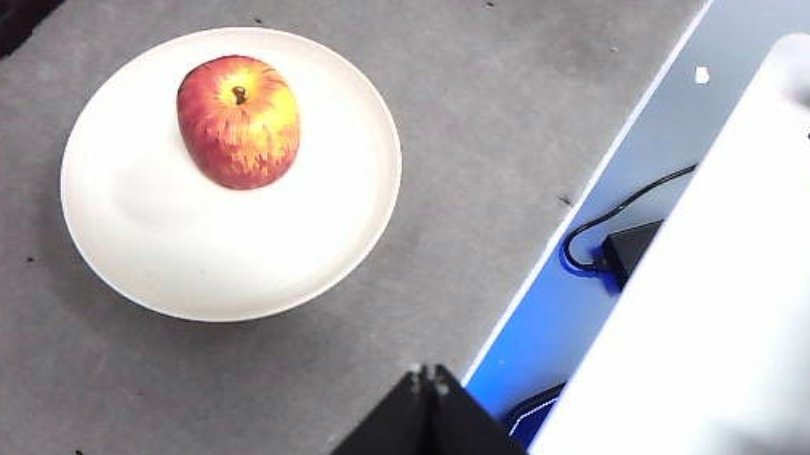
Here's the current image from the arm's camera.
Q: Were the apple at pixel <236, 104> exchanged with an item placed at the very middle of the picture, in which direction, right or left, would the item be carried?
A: Left
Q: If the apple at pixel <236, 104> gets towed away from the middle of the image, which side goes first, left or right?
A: Left
